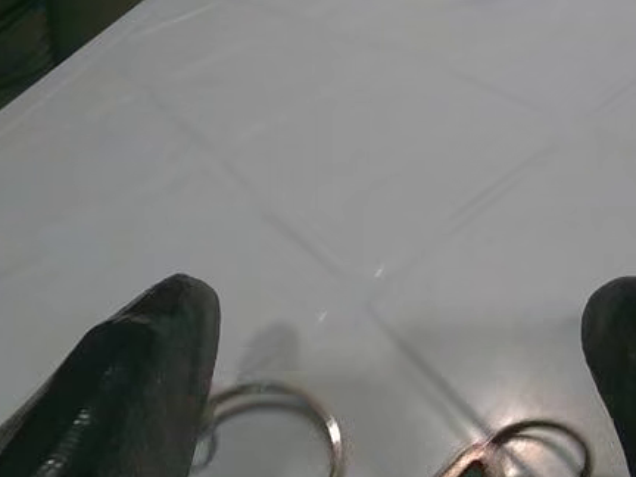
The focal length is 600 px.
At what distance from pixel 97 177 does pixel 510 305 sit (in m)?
0.189

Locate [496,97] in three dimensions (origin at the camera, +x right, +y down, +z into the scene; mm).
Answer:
(74, -58, 243)

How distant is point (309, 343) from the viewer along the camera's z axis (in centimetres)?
15.3

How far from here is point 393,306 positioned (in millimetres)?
157

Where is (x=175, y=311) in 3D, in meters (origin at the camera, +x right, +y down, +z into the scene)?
(-0.020, 0.011, 0.087)

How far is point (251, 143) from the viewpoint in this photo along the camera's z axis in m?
0.258

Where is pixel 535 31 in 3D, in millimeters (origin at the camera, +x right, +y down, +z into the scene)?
(107, -102, 292)

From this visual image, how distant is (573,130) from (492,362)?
0.374 ft

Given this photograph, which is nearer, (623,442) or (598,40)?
(623,442)

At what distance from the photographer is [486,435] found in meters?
0.119

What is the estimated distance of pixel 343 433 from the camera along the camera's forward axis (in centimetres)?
12.8

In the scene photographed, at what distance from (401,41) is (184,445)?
10.91 inches

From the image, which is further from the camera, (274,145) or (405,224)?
(274,145)

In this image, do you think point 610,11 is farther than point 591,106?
Yes

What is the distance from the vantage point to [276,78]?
31.4 centimetres

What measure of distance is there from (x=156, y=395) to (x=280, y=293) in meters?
0.098

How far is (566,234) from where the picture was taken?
0.165 m

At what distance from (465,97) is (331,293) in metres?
0.126

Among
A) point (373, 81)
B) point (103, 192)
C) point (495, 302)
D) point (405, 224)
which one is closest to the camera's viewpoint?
point (495, 302)

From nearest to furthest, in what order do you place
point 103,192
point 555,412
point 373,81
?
point 555,412, point 103,192, point 373,81

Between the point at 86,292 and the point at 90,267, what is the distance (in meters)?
0.014

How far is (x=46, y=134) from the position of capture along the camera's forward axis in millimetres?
320

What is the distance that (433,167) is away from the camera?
21.1 centimetres
